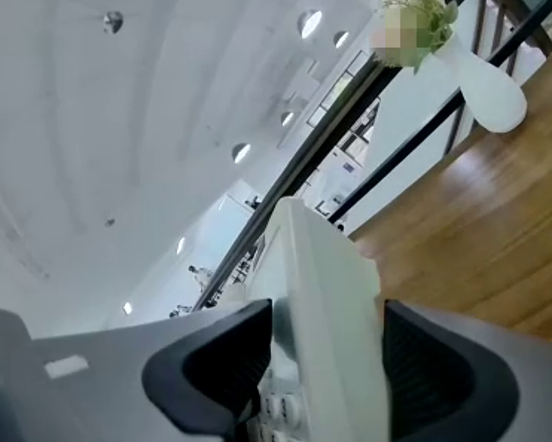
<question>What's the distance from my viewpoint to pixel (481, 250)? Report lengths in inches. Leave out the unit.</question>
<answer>11.2</answer>
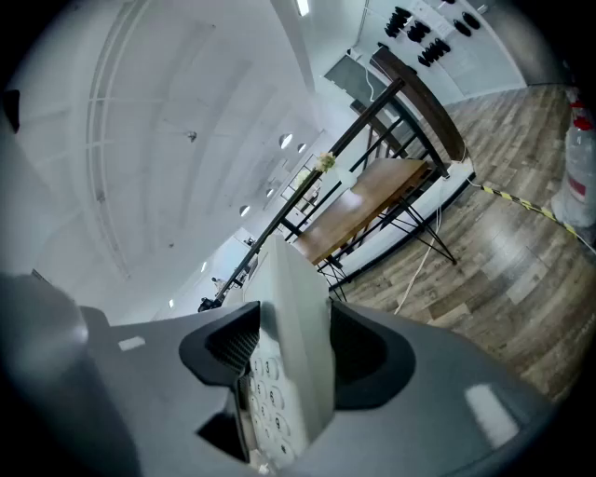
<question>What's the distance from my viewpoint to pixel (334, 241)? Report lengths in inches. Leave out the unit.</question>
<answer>32.6</answer>
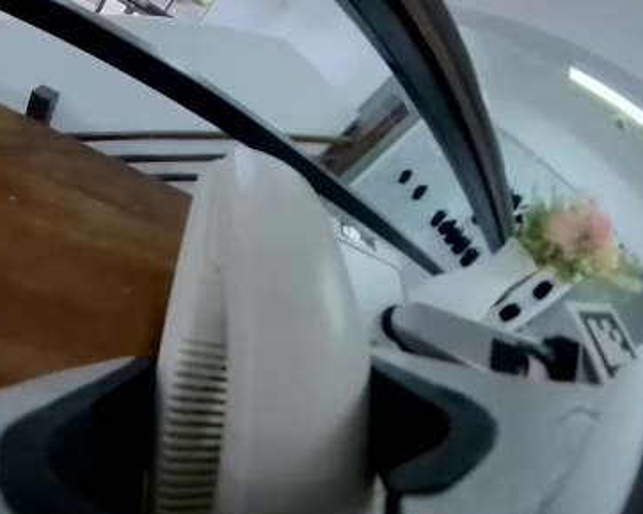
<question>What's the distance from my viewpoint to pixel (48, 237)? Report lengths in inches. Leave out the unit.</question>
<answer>4.6</answer>
